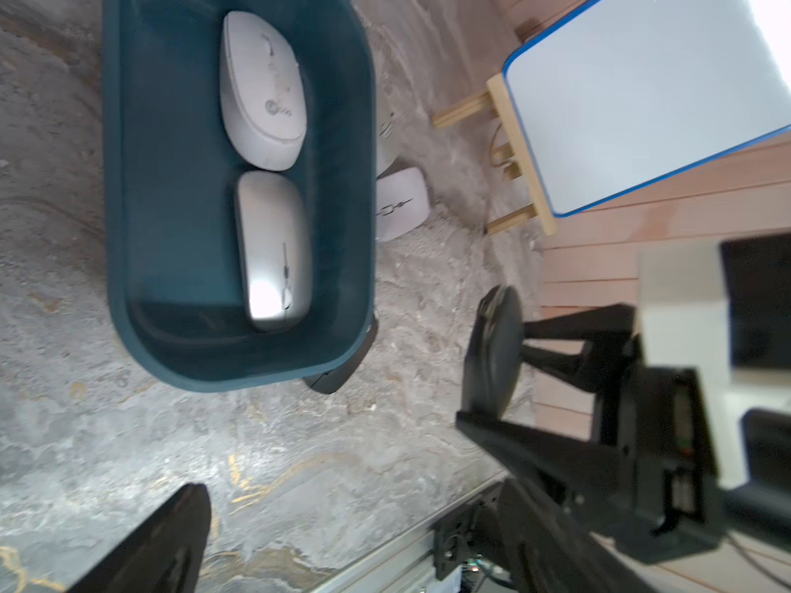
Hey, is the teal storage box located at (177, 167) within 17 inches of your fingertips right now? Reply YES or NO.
YES
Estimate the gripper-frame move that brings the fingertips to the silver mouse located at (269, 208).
left: 2.4 inches / up: 1.5 inches / forward: 7.0 inches
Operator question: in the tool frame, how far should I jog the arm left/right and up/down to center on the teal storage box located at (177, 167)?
left: 4.5 inches / up: 2.5 inches
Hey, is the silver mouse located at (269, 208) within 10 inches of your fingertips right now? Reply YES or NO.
YES
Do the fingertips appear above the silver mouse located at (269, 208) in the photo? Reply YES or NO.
NO
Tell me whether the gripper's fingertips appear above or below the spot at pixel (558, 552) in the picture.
above
